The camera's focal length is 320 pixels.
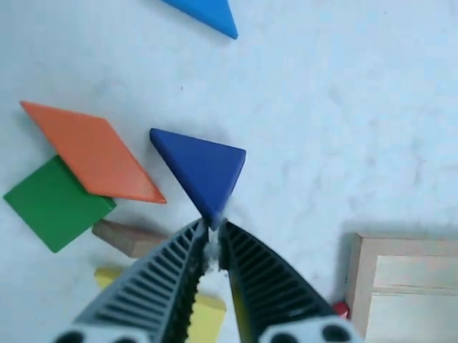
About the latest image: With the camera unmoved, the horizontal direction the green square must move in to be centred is right.
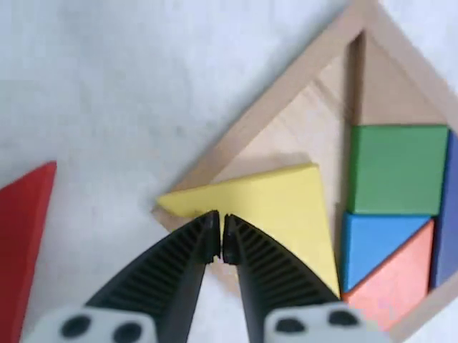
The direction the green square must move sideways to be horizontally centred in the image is left.
